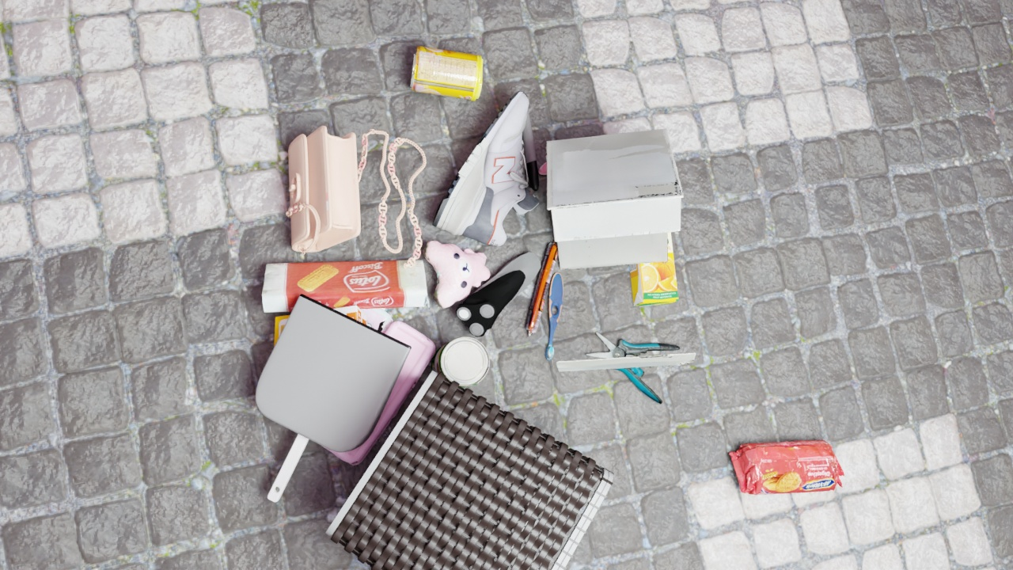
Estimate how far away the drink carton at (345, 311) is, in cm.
98.7
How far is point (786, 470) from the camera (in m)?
1.06
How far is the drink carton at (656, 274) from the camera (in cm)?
112.4
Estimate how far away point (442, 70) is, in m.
1.06
